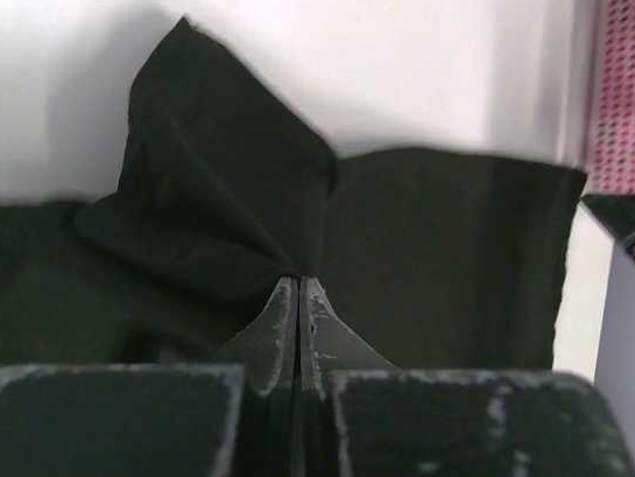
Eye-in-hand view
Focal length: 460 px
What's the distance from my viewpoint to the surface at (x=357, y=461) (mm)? Maybe 31 mm.
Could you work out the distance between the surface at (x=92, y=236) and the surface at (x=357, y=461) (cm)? I'd say 21.1 cm.
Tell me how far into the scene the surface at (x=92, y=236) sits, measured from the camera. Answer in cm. Estimated at 21.1 cm.
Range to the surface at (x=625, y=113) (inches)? Approximately 20.5 in.
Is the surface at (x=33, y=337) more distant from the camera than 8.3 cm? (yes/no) yes
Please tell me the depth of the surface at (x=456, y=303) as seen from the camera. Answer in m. 0.410 m from the camera.
